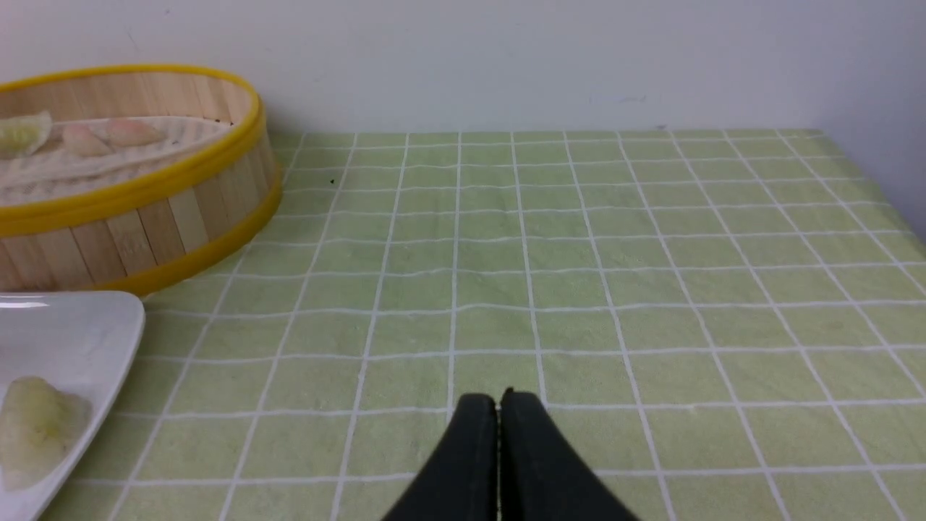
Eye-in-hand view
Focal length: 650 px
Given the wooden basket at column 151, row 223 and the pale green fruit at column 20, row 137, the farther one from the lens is the pale green fruit.
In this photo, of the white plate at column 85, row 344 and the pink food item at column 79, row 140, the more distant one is the pink food item.
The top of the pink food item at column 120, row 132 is 5 centimetres above the table.
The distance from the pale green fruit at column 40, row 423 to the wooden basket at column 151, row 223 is 13 centimetres.
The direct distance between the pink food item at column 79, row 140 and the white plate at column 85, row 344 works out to 23 centimetres.
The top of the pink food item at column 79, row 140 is 5 centimetres above the table.
